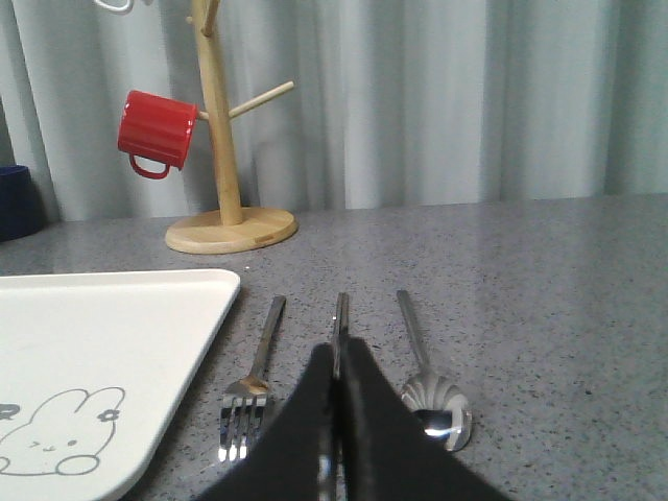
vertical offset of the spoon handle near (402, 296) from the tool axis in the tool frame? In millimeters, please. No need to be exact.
Down by 118 mm.
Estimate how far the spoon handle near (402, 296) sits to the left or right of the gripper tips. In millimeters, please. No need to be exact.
Right by 52 mm.
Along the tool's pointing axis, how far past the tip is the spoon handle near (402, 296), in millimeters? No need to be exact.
272 mm.
